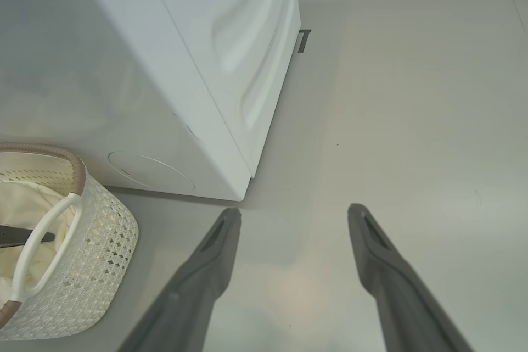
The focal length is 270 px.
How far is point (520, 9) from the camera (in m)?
0.532
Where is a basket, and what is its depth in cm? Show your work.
Location: (52, 310)
Edges: (24, 339), (63, 149)
Apparent size = √((63 − 24)² + (339 − 149)²) = 194 px
Actual size ≈ 20.9 cm
Distance from the camera = focal length × actual size / apparent size = 270 × 20.9 / 194 = 29.1 cm
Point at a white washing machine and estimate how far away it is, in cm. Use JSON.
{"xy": [125, 71], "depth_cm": 19.3}
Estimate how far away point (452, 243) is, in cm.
33.8
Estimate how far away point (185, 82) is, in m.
0.231
